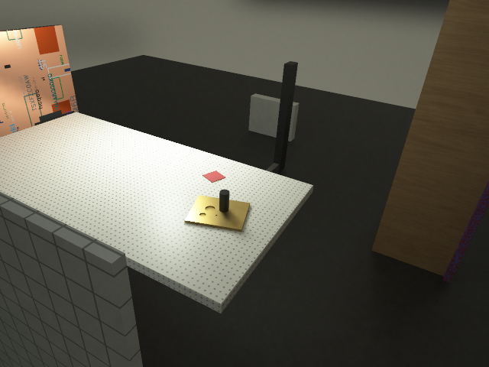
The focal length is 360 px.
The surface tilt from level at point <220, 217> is 0°.
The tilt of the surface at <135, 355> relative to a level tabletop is 90°.
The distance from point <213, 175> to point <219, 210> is 0.215 m.
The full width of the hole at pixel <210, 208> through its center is 0.029 m.
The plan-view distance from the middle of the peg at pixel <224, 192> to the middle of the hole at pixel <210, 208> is 0.041 m.
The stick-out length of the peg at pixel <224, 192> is 0.061 m.
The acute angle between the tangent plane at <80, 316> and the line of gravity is 0°.
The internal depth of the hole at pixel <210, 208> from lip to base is 0.005 m.
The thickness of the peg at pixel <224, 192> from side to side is 0.029 m.
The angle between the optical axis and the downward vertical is 59°.
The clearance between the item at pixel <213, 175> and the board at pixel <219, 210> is 0.094 m.
